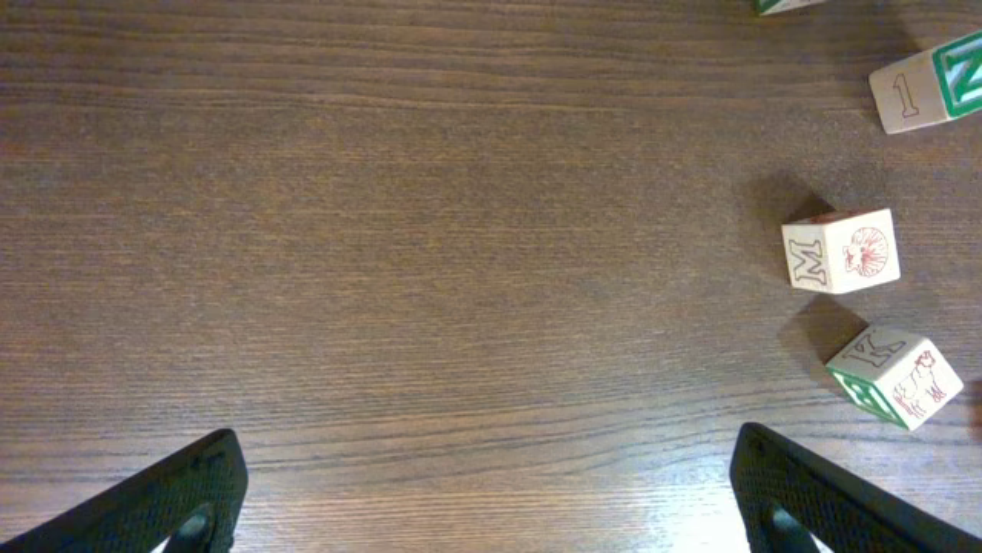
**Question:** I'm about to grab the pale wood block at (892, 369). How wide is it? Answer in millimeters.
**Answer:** Around 42mm

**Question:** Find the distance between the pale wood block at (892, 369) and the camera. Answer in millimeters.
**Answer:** Around 211mm

